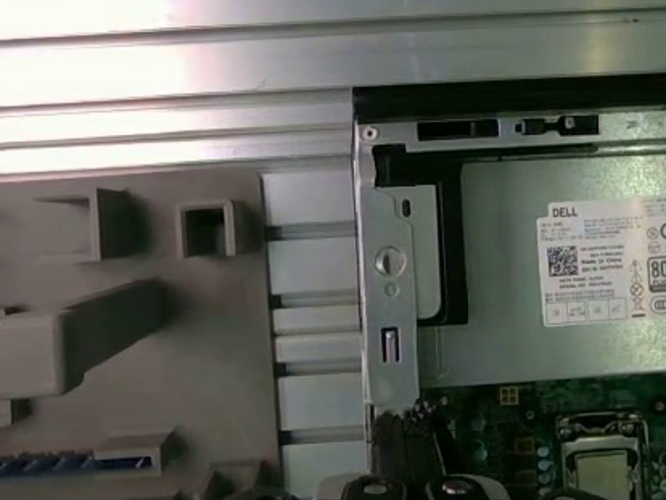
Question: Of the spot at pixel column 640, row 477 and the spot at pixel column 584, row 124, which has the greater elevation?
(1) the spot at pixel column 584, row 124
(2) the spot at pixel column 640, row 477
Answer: 1

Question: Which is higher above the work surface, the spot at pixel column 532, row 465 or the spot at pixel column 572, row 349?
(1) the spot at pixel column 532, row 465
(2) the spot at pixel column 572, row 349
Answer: 2

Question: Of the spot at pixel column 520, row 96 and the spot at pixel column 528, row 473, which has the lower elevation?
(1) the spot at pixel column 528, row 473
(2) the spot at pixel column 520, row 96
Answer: 1

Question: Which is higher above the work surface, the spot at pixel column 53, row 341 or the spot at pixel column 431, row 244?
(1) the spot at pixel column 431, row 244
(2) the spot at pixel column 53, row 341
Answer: 1

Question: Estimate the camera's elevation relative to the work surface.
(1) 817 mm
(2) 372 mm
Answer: 2

